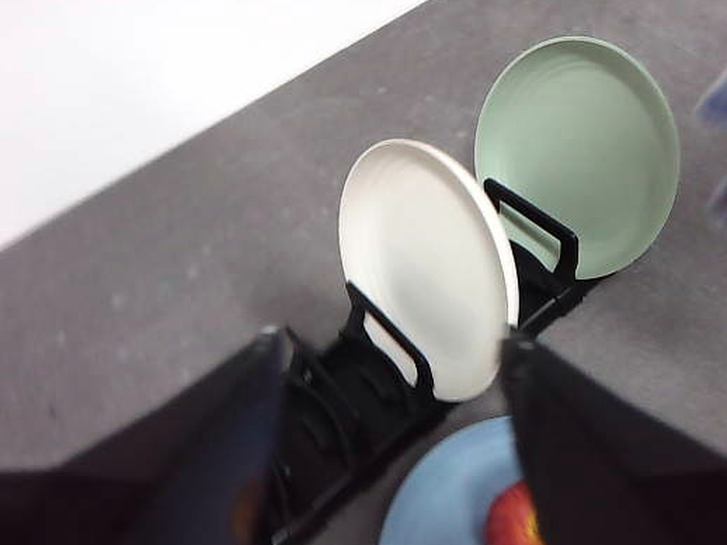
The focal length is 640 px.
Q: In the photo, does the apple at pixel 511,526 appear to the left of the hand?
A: No.
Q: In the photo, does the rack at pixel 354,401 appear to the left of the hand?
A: Yes.
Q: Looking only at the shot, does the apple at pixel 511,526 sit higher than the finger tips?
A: No.
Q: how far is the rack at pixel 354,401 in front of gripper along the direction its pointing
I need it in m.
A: 0.324 m along the approach axis.
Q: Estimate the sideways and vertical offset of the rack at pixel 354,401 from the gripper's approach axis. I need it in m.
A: The gripper should go 0.031 m left and 0.253 m down.
